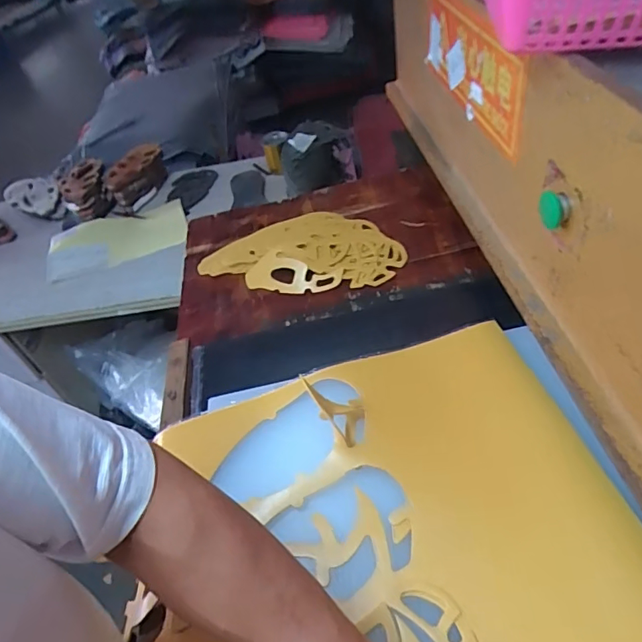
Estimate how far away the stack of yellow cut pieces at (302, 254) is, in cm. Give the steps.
Edge pixels: (197, 269), (404, 247)
Physical span ≈ 37.7 cm
Span in the image = √((404 - 197)² + (269 - 247)²) = 208 px
Focal length ≈ 500 px
Depth = focal length × physical span / span in the image = 500 × 37.7 / 208 = 90.6 cm
